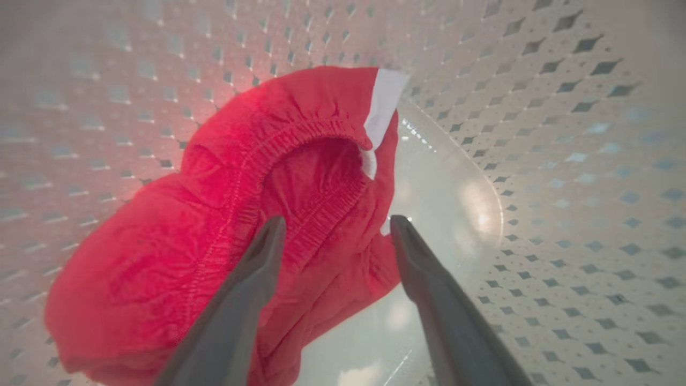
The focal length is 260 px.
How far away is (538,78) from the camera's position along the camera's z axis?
117mm

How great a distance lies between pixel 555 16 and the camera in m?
0.10

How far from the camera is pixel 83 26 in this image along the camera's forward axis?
0.08 m

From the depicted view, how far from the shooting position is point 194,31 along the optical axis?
4.56 inches

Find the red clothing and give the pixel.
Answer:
(161, 241)

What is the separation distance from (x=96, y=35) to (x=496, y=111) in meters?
0.18

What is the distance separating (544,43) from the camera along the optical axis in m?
0.11

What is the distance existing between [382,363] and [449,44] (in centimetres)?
20.0

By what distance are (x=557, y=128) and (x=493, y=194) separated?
5.5 cm

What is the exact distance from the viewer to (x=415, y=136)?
18.7cm

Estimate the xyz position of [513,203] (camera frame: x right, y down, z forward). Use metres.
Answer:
(0.106, -0.002, 0.159)

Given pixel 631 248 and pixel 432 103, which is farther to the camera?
pixel 432 103

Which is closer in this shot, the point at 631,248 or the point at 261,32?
the point at 631,248

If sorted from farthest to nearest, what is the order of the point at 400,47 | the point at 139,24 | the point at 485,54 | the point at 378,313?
the point at 378,313
the point at 400,47
the point at 485,54
the point at 139,24

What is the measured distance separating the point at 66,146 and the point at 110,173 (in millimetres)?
29

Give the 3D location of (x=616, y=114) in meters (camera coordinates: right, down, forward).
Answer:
(0.117, -0.039, 0.105)

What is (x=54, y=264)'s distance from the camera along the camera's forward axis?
131 mm

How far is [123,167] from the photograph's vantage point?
0.450 feet
